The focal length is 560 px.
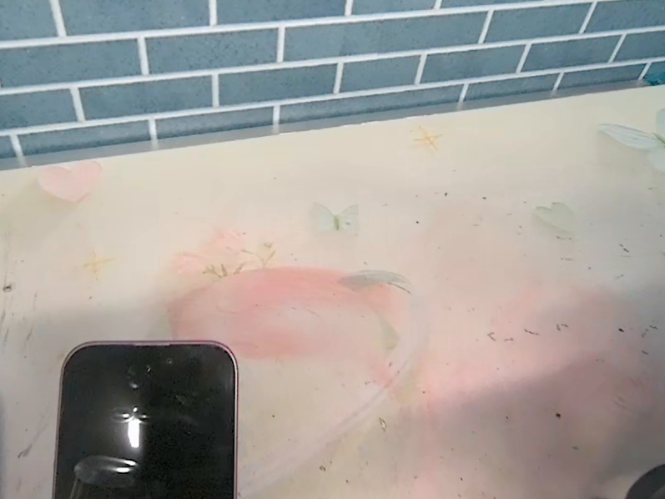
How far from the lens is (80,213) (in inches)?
17.56

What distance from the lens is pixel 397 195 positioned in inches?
19.70

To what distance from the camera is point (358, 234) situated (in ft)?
1.531

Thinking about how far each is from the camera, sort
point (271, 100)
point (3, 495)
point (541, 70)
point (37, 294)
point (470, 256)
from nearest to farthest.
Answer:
point (3, 495) → point (37, 294) → point (470, 256) → point (271, 100) → point (541, 70)

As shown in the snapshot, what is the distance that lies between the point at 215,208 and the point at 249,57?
5.57 inches

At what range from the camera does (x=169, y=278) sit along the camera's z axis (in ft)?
1.368

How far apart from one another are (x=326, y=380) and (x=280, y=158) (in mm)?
210

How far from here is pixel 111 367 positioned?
0.227 meters

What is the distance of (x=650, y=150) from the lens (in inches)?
23.01

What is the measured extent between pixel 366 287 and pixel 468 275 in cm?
8.4

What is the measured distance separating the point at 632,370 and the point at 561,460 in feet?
0.309

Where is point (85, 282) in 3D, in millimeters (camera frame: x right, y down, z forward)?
(-184, 22, 406)

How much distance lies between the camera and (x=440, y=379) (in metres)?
0.394

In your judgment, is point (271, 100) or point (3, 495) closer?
point (3, 495)

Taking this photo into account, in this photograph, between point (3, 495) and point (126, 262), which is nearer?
point (3, 495)

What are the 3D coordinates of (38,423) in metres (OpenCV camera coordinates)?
(-0.181, 0.098, 0.340)

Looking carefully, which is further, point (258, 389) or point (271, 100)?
point (271, 100)

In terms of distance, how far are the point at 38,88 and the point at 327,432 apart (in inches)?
14.12

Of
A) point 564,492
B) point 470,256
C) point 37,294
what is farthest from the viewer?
point 470,256

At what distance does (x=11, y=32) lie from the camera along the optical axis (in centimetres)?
42.1

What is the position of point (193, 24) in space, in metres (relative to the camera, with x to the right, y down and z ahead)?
(-0.123, -0.181, 0.465)

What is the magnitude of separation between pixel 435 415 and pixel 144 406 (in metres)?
0.210

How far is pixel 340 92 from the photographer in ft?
1.866
